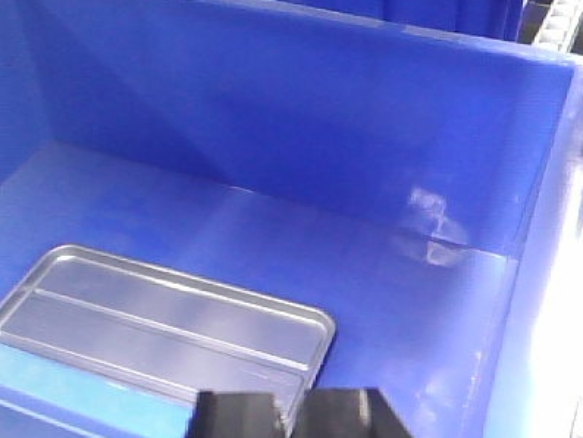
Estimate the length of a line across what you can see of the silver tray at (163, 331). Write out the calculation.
Real size ≈ 23.6 cm
Edges: (12, 291), (317, 372)
Size in pixels = √((317 - 12)² + (372 - 291)²) = 316 px
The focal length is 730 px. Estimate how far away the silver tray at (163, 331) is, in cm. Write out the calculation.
Distance = focal length × real size / size in pixels = 730 × 23.6 / 316 = 54.5 cm
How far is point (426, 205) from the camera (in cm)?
56.2
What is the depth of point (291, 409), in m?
0.47
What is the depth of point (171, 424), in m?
0.27
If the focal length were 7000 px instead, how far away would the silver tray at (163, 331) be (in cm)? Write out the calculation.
Distance = focal length × real size / size in pixels = 7000 × 23.6 / 316 = 522.8 cm
